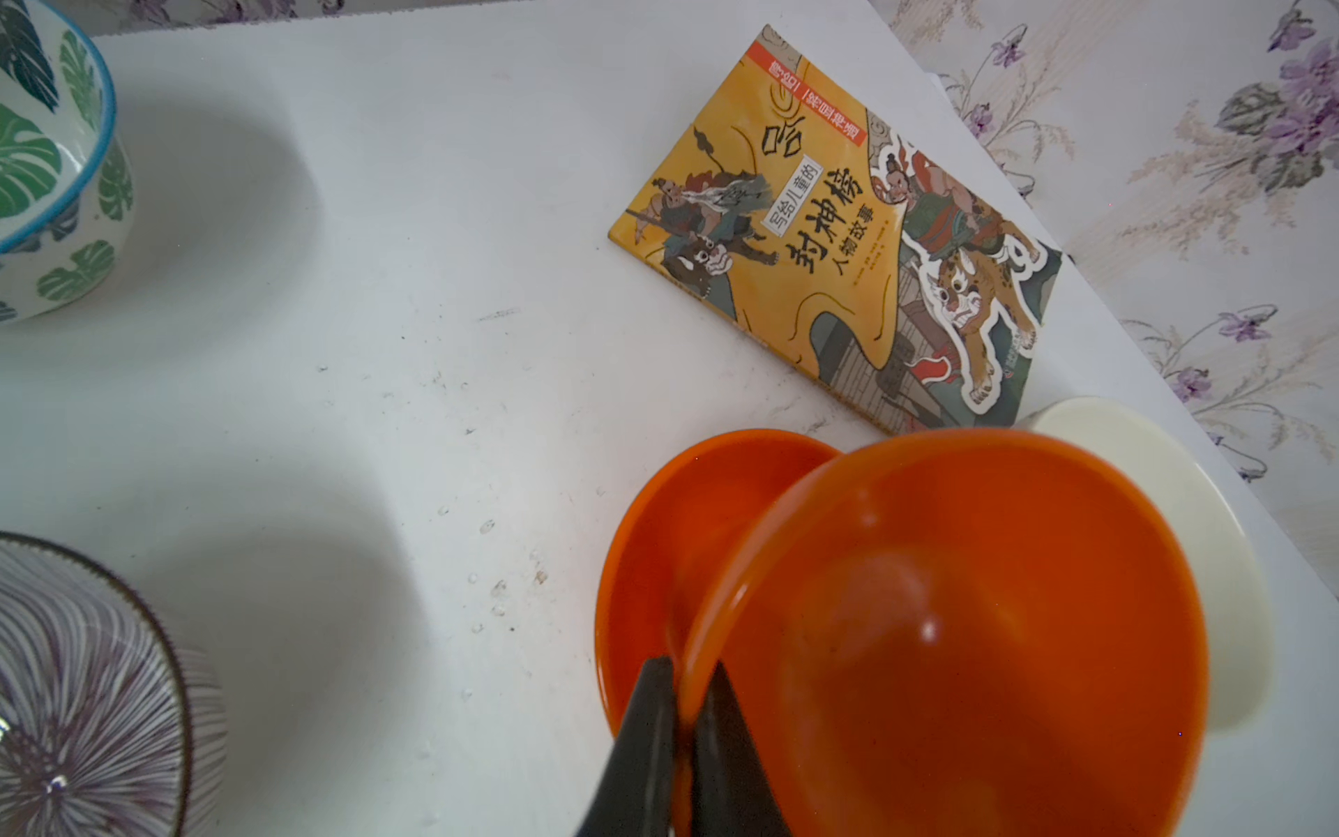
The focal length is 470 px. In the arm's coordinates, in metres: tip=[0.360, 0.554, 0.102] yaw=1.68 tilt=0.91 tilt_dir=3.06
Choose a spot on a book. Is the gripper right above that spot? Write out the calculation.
Book: at (806, 222)
Spot straight below the gripper: (676, 683)
Error right in the image ≈ 0.091 m
Error up in the image ≈ 0.207 m
Image right, in the arm's axes = (cos(yaw), sin(yaw)) = (cos(1.68), sin(1.68)) = (-0.109, 0.994)
Image up, in the arm's axes = (-sin(yaw), cos(yaw)) = (-0.994, -0.109)
Move = error right * image right + error up * image up = 0.091 * (-0.109, 0.994) + 0.207 * (-0.994, -0.109) = (-0.216, 0.068) m
Target = tip + move = (0.360, 0.554) + (-0.216, 0.068) = (0.144, 0.622) m
Length of the move = sqrt((-0.216)^2 + 0.068^2) = 0.226 m
Lined up (within 0.02 m)? 0.226 >= 0.02, so no
